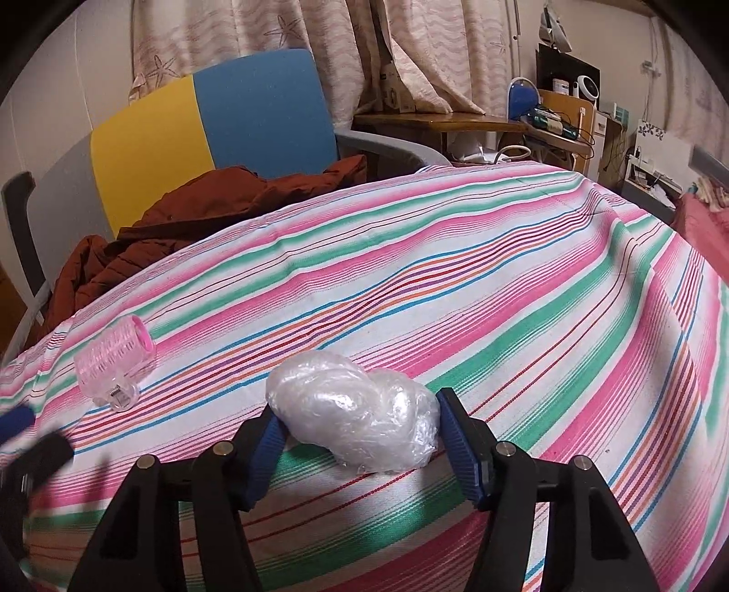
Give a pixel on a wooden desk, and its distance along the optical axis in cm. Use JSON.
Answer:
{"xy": [456, 121], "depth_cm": 62.5}

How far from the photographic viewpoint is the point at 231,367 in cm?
14.5

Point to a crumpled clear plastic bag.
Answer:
(360, 412)

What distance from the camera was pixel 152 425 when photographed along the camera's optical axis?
0.389ft

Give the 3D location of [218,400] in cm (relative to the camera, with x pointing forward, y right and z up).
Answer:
(13.0, -7.6, -4.3)

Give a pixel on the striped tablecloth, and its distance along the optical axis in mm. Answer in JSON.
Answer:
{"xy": [456, 283], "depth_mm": 172}

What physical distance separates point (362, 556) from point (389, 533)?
14 mm

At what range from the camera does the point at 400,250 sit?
8.04 inches

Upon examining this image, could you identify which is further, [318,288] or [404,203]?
[404,203]

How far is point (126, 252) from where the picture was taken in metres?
0.312

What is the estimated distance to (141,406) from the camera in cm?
12.7

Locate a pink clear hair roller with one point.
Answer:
(114, 360)

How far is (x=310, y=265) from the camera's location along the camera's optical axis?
0.201 meters

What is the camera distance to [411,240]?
0.212 m

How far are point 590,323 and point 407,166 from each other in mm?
476

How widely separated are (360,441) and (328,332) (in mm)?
80

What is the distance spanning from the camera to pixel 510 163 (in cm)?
35.8

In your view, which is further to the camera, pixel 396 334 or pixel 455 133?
pixel 455 133

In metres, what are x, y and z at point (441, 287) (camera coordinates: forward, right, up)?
(0.171, 0.049, 0.020)

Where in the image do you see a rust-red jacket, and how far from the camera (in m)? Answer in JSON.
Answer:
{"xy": [192, 214], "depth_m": 0.332}

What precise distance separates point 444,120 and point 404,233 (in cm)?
66.6

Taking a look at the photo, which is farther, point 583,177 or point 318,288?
point 583,177
